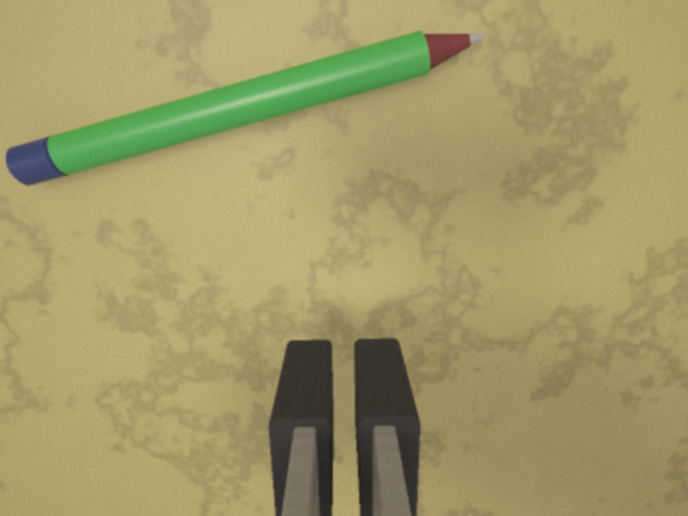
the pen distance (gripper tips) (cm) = 7.1
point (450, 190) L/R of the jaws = right
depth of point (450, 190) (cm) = 12.7
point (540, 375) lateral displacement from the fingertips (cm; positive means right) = +6.4
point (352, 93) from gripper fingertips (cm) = 7.0
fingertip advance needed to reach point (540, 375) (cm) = 3.3
